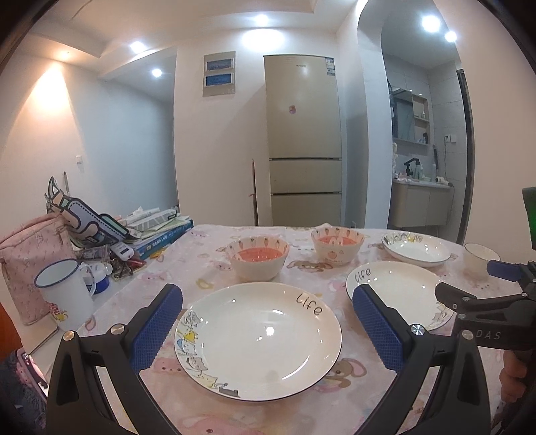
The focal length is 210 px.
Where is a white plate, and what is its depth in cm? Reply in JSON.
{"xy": [255, 342], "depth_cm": 23.4}
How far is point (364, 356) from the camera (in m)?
0.196
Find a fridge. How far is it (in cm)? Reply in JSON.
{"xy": [302, 97], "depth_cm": 121.2}
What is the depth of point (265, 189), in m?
1.715
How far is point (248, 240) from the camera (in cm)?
44.2
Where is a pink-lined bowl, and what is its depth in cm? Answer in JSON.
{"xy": [268, 253], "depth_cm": 43.6}
